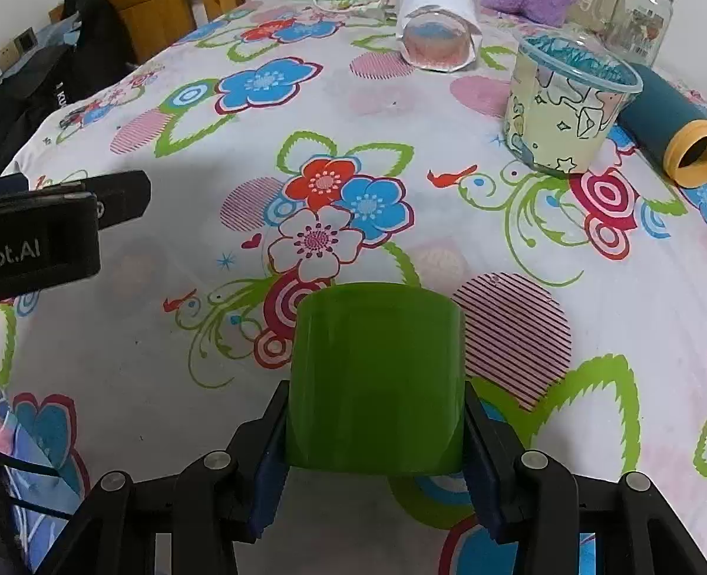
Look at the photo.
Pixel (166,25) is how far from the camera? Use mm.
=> Estimated at 629 millimeters.
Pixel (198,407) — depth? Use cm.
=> About 12.6 centimeters.
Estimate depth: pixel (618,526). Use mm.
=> Roughly 48 millimeters from the viewpoint.
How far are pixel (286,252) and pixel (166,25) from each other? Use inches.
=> About 35.4 inches, straight-line.
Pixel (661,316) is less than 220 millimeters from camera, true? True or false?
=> true
